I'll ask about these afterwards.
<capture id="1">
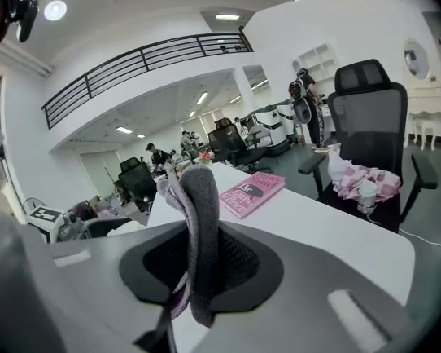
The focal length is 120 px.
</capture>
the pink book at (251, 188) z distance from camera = 50 centimeters
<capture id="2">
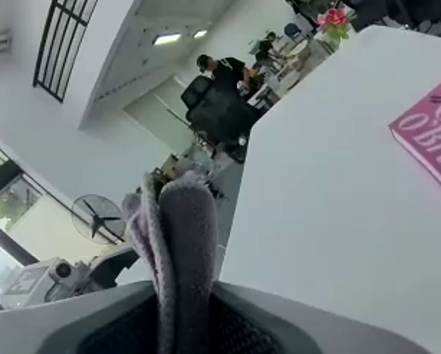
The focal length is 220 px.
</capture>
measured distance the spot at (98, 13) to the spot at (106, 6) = 17 centimeters
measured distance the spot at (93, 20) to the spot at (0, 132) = 221 centimeters
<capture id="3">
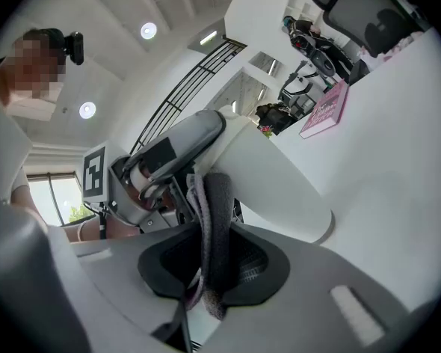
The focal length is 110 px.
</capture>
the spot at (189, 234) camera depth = 8 centimeters
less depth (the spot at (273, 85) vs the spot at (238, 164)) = the spot at (238, 164)
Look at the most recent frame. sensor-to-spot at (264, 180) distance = 10 centimeters
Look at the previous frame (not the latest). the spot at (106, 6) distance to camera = 209 centimeters
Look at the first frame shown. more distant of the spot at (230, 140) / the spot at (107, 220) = the spot at (230, 140)
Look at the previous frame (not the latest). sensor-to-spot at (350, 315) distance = 19 centimeters
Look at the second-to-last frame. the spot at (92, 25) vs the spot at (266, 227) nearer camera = the spot at (266, 227)
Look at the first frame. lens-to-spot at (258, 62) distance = 271 centimeters
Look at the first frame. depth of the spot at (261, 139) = 258 centimeters
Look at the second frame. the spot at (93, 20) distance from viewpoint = 221 centimeters
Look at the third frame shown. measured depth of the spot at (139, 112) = 301 centimeters
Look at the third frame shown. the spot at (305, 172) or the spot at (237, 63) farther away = the spot at (237, 63)
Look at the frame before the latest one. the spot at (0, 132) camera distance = 229 centimeters
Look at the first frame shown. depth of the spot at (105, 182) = 350 centimeters
